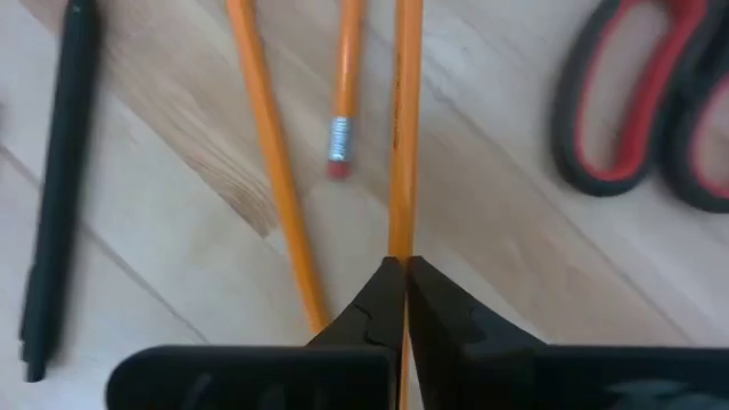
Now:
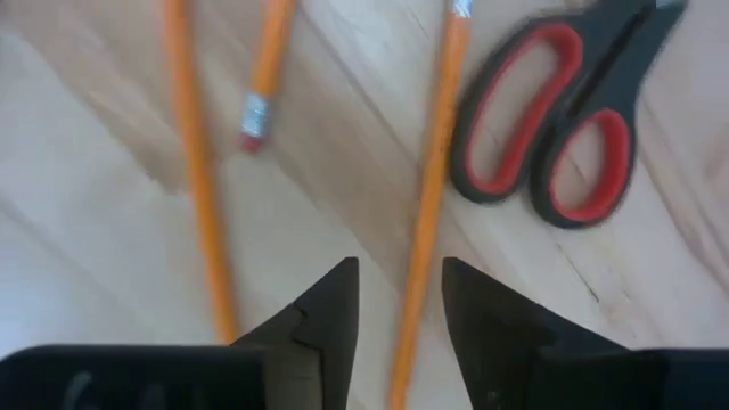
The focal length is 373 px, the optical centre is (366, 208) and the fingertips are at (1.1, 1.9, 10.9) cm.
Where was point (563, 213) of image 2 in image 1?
[717, 193]
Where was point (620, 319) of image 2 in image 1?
out of view
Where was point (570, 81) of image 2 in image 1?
[692, 34]
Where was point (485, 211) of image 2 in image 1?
[609, 204]
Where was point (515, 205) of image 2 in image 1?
[647, 192]
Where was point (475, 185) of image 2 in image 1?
[592, 175]
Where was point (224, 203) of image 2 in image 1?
[317, 236]
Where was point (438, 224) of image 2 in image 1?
[551, 231]
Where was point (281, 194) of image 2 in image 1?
[374, 219]
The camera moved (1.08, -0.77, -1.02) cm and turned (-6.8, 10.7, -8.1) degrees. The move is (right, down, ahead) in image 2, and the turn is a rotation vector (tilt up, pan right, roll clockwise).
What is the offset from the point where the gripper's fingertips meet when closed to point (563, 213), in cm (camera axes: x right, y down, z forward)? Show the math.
Match in image 1: (717, 193)
Lens distortion: small
Without the rotation = (717, 193) rotated by (6.8, -10.7, 8.1) degrees = (607, 192)
Disparity in x = 607 - 563 = 44 px
Pixels from centre = 607 - 366 = 241 px
Depth = (focal length * move right - pixels from centre * move ahead) / disparity = (373 * 1.08 - 241 * (-1.02)) / 44 = (402.84 - (-245.82)) / 44 = 648.66 / 44 = 14.7 cm
Right of the camera = (x - centre x) * depth / focal length = (563 - 366) * 14.7 / 373 = 7.8 cm
Down from the camera = (y - centre y) * depth / focal length = (213 - 208) * 14.7 / 373 = 0.2 cm
From the fingertips = (right, down, depth) - fingertips = (7.8, 0.2, 14.7) - (1.1, 1.9, 10.9) = (6.7, -1.7, 3.8) cm
Between the fingers? no
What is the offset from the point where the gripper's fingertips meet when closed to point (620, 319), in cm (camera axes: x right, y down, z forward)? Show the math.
Match in image 1: out of view, so can't triangulate
Depth ~ 16.5 cm
Right of the camera ~ 11.4 cm
Down from the camera ~ 5.0 cm
From the fingertips = (right, down, depth) - fingertips = (11.4, 5.0, 16.5) - (1.1, 1.9, 10.9) = (10.3, 3.1, 5.6) cm
Between the fingers? no
